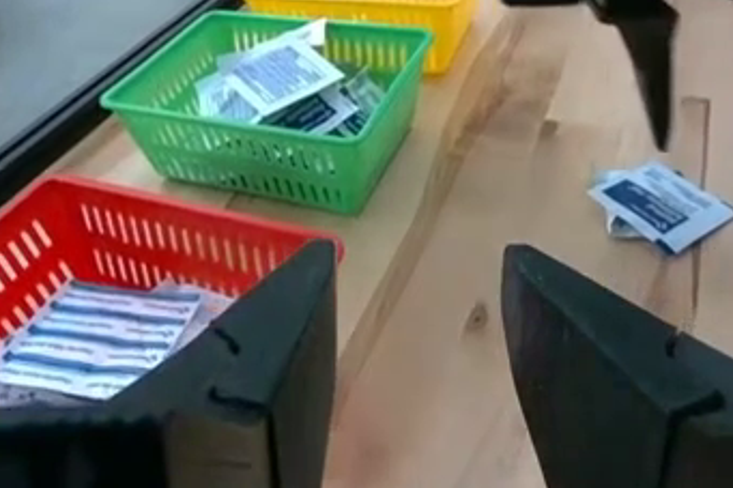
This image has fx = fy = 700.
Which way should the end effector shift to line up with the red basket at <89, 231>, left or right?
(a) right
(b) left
b
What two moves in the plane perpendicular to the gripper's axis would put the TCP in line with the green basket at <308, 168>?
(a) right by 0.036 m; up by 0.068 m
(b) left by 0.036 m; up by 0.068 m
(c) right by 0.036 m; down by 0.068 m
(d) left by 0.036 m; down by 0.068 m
d
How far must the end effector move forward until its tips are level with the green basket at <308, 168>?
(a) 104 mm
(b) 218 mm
b
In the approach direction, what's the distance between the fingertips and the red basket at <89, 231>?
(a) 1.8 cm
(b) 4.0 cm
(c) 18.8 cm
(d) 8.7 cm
c
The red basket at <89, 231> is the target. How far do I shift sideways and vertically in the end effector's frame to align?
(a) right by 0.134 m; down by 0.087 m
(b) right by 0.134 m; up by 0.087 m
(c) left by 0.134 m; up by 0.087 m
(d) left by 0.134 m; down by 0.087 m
d
